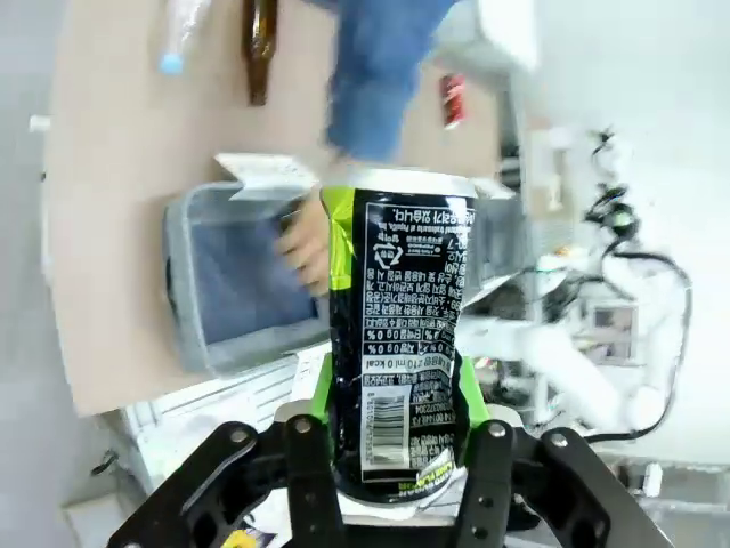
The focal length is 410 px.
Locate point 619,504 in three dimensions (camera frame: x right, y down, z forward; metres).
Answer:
(0.061, 0.053, 0.075)

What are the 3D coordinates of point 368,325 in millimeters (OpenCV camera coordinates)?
(1, 14, 123)

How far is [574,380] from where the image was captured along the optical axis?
94.1cm

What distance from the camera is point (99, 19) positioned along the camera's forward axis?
359mm

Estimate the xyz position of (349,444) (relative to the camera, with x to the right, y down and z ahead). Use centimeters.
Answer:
(-0.5, 5.5, 13.0)

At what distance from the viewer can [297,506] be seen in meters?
0.08

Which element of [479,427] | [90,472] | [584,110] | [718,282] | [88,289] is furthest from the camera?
[584,110]

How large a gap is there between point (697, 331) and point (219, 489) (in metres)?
4.01

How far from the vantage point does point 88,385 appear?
1.319 feet

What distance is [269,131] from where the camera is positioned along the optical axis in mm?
586

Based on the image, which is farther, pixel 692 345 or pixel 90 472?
pixel 692 345

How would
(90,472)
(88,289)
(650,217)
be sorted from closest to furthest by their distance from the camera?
(88,289), (650,217), (90,472)

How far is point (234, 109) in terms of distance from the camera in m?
0.53

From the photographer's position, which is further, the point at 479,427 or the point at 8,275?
the point at 8,275

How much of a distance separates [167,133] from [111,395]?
334 millimetres

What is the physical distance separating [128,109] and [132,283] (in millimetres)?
215

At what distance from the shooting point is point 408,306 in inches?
4.80

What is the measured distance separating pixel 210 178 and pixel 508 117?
358.5 cm

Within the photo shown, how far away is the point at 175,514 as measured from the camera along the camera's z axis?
76mm

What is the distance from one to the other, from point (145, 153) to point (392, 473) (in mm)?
473

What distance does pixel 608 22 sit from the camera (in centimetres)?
239.0

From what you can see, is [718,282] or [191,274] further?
[718,282]

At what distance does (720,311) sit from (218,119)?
3.90m
